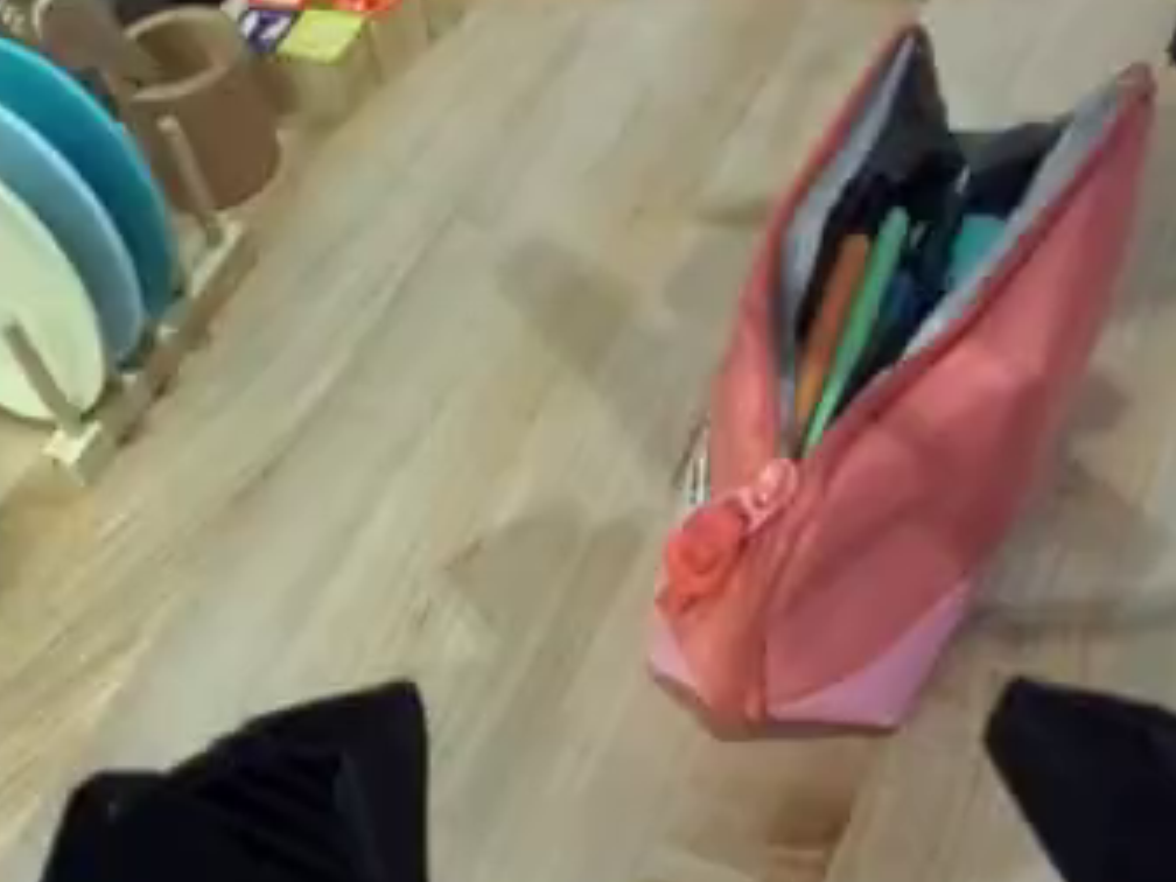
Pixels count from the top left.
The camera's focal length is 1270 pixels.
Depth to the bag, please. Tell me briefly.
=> 0.325m.
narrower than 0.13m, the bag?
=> Yes
